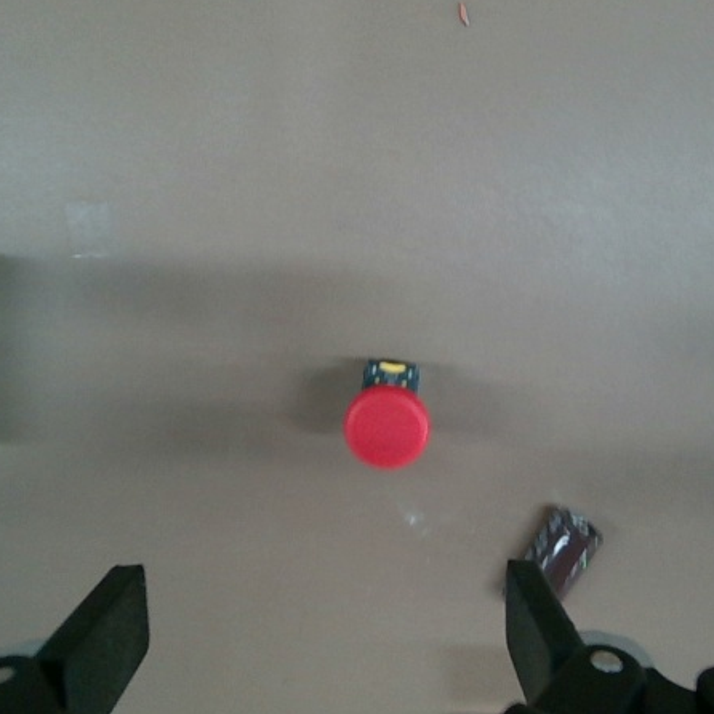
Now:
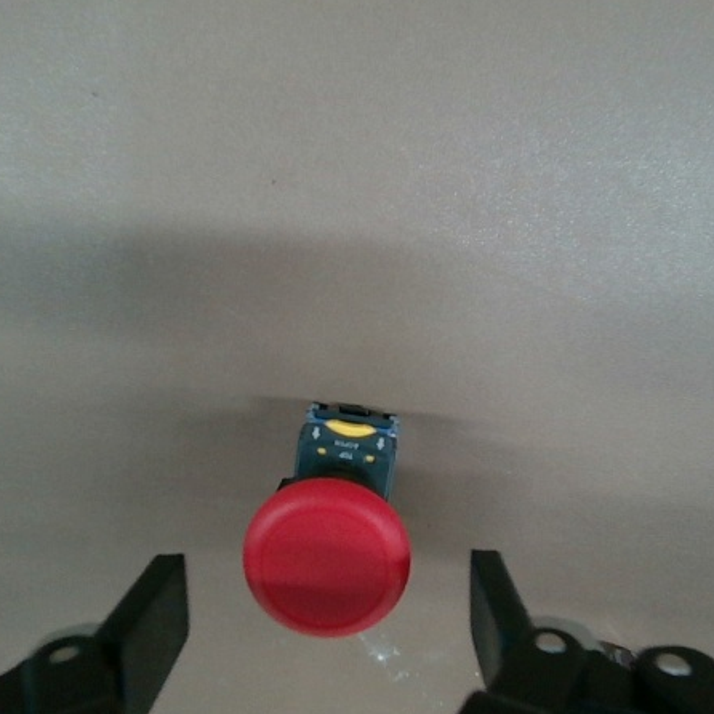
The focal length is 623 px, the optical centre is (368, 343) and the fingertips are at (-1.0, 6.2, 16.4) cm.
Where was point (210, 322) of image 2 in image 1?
[306, 314]
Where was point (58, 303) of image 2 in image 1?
[212, 307]
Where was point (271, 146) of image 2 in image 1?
[337, 207]
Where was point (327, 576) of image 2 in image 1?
[387, 435]
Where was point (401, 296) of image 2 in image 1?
[418, 293]
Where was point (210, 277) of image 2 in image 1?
[305, 287]
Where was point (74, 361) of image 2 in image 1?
[223, 341]
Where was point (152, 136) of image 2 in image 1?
[267, 205]
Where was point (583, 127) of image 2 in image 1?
[521, 188]
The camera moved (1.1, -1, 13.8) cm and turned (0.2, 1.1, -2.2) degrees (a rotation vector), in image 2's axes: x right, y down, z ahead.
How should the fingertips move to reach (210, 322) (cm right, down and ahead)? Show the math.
Same point in image 1: (306, 314)
Lens distortion: small
With the camera's turn undone = (306, 314) rotated by (-0.2, -1.1, 2.2) degrees = (295, 314)
Parallax in x = 295 - 210 = 85 px
Pixels from centre = 295 - 368 = -73 px
Depth = (focal length * move right - pixels from centre * move ahead) / parallax = (623 * 1.1 - (-73) * 13.8) / 85 = (685.3 - (-1007.4)) / 85 = 1692.7 / 85 = 19.9 cm
Right of the camera = (x - centre x) * depth / focal length = (210 - 368) * 19.9 / 623 = -5.0 cm
Down from the camera = (y - centre y) * depth / focal length = (322 - 343) * 19.9 / 623 = -0.7 cm
Offset = (right, down, depth) - fingertips = (-5.0, -0.7, 19.9) - (-1.0, 6.2, 16.4) = (-4.0, -6.9, 3.5) cm
Between the fingers? no
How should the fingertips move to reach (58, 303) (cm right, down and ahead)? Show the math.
Same point in image 1: (212, 307)
Lens distortion: small
With the camera's turn undone = (212, 307) rotated by (-0.2, -1.1, 2.2) degrees = (201, 303)
Parallax in x = 201 - 58 = 143 px
Pixels from centre = 201 - 368 = -167 px
Depth = (focal length * move right - pixels from centre * move ahead) / parallax = (623 * 1.1 - (-167) * 13.8) / 143 = (685.3 - (-2304.6)) / 143 = 2989.9 / 143 = 20.9 cm
Right of the camera = (x - centre x) * depth / focal length = (58 - 368) * 20.9 / 623 = -10.4 cm
Down from the camera = (y - centre y) * depth / focal length = (303 - 343) * 20.9 / 623 = -1.3 cm
Offset = (right, down, depth) - fingertips = (-10.4, -1.3, 20.9) - (-1.0, 6.2, 16.4) = (-9.4, -7.5, 4.5) cm
Between the fingers? no
